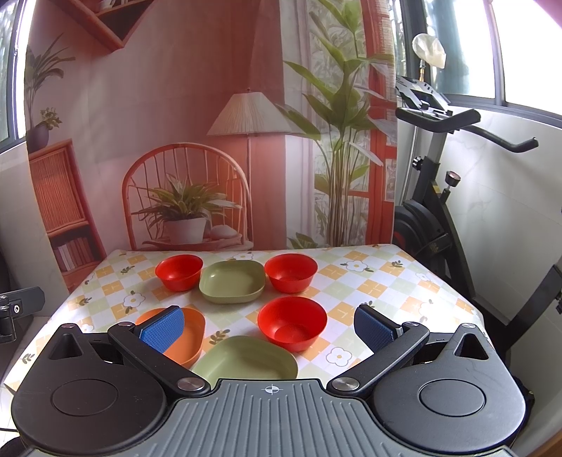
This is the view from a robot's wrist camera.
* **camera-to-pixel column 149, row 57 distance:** 0.552 m
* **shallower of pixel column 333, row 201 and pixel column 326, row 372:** pixel column 326, row 372
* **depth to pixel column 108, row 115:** 0.604 m
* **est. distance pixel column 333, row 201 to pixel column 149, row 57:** 0.746 m
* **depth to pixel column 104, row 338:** 0.080 m
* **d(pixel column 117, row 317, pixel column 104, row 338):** 0.532 m
